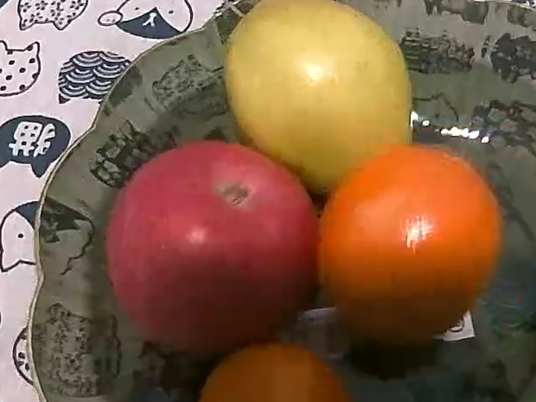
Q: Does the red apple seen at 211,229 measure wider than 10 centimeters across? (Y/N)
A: N
